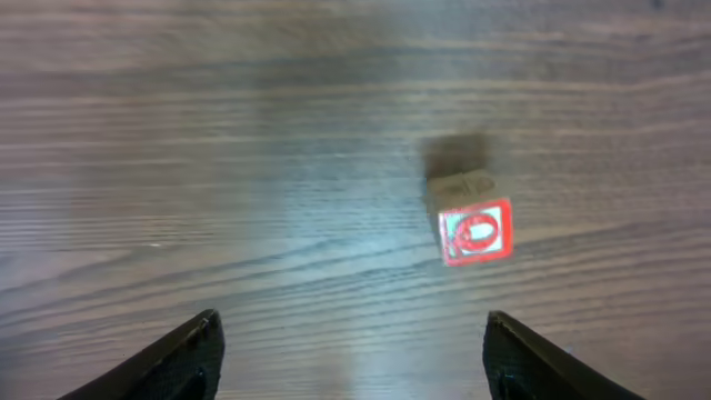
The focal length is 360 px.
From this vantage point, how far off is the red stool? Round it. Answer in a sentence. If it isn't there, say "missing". missing
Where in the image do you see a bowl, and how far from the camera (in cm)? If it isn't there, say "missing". missing
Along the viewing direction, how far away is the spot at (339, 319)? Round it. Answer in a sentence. The spot at (339, 319) sits about 22 centimetres away.
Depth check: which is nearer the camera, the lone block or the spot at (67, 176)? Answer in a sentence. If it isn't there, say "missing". The lone block is in front.
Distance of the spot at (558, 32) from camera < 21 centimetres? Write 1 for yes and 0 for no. 1
